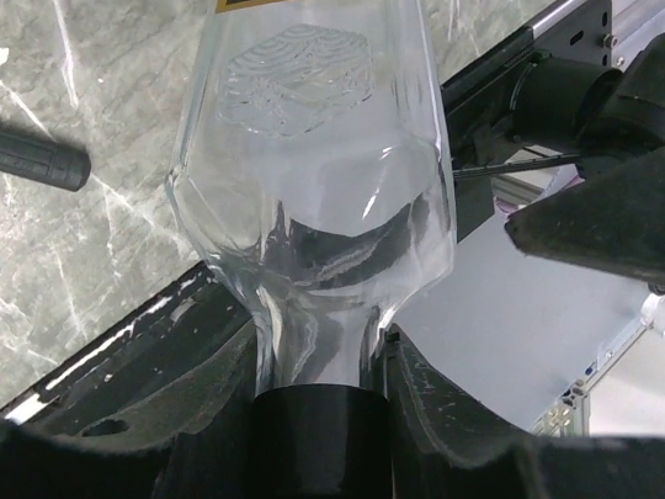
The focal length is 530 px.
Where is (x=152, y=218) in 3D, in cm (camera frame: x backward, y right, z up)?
(-28.0, -9.4, 1.6)

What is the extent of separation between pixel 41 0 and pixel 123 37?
3.3cm

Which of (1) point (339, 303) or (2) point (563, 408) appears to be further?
(2) point (563, 408)

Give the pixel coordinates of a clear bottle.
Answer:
(318, 129)

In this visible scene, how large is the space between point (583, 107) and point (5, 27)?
31.9 cm

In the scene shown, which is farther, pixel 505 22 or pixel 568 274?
pixel 568 274

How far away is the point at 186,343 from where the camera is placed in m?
0.322

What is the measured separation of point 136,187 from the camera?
0.269m

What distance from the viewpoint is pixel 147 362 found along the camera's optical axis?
1.024 feet

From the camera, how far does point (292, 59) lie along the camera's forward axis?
126 millimetres

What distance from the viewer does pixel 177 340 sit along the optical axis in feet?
1.042

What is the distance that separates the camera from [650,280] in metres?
0.151

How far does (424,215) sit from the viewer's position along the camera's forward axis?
0.122 meters

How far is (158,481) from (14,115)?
8.95 inches

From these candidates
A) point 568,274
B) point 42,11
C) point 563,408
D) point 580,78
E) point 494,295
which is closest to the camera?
point 42,11

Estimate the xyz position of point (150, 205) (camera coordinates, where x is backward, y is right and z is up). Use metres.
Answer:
(-0.277, -0.093, 0.023)

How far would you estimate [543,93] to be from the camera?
36.5 cm

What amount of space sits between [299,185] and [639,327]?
812 millimetres
